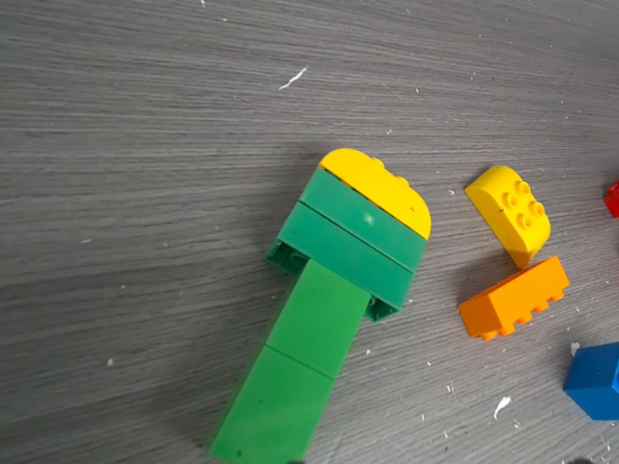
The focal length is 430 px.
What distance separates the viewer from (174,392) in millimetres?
190

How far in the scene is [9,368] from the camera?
7.16 inches

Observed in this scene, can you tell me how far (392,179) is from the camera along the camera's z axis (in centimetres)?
21.4

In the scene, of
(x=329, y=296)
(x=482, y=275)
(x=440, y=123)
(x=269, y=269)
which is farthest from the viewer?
(x=440, y=123)

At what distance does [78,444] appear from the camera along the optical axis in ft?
0.583

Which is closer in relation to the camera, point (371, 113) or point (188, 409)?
point (188, 409)

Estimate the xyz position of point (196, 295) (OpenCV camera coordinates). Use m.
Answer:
(-0.045, 0.026, 0.205)

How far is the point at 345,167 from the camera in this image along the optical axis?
8.22 inches

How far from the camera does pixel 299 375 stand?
0.171m

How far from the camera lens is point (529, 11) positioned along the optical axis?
359 millimetres

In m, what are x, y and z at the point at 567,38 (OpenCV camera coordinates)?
(0.245, -0.177, 0.366)

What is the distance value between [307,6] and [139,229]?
6.41 inches

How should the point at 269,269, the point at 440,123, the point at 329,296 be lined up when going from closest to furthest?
the point at 329,296
the point at 269,269
the point at 440,123

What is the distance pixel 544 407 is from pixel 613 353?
53 millimetres

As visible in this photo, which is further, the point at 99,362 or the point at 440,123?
the point at 440,123

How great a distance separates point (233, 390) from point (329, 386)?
0.045m

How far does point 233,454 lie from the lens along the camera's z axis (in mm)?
157

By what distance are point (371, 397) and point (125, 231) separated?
12.8 cm

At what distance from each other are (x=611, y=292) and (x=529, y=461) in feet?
0.474

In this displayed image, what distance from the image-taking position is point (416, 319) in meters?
0.227

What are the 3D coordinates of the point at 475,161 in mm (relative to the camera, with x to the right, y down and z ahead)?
(115, -47, 278)

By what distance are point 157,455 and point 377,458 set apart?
0.090 m

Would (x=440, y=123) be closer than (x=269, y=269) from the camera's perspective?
No
